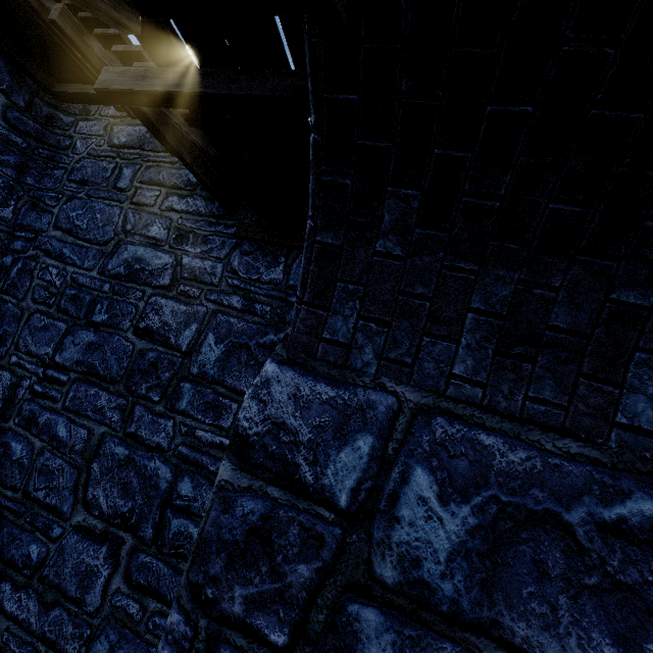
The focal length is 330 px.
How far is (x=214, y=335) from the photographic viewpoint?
12.5 feet

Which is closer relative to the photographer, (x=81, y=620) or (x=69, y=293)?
(x=81, y=620)

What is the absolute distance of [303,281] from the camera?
6.02ft

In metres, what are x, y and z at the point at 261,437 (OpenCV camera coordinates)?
(-0.34, 0.59, 1.73)

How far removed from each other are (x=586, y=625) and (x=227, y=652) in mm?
1534

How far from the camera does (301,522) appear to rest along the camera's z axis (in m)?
1.59

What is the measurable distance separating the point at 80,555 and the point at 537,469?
452 centimetres

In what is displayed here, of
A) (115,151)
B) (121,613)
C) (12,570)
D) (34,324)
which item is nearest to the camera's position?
(121,613)

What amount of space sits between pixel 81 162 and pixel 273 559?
6216 millimetres

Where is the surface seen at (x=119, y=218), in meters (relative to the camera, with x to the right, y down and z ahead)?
(-2.91, -1.52, 4.61)

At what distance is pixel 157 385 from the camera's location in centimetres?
381

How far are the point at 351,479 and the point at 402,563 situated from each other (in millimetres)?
404

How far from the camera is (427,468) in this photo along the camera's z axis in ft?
4.99

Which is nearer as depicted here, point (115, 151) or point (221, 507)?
point (221, 507)

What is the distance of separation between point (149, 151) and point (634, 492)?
20.1 ft

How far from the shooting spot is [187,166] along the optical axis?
3.33 metres

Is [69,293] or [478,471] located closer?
[478,471]

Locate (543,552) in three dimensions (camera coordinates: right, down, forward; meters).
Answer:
(0.90, 0.93, 1.35)

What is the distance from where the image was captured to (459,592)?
138cm

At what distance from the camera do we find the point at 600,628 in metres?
1.25

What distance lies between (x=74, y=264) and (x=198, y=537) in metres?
4.48

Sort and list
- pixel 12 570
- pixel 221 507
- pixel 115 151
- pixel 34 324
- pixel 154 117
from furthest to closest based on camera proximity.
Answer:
pixel 115 151
pixel 34 324
pixel 12 570
pixel 154 117
pixel 221 507

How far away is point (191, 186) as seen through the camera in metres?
4.45
